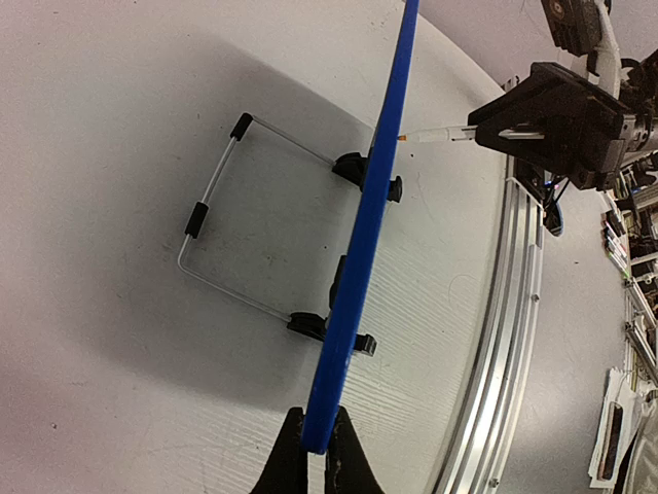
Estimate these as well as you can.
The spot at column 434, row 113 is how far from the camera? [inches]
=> about 17 inches
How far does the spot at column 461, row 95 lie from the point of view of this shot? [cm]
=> about 50 centimetres
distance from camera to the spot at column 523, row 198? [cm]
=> about 47 centimetres
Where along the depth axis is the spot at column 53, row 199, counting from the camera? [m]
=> about 0.22 metres
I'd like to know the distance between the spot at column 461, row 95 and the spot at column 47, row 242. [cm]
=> about 57 centimetres
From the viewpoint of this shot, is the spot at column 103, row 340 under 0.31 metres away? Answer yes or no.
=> yes
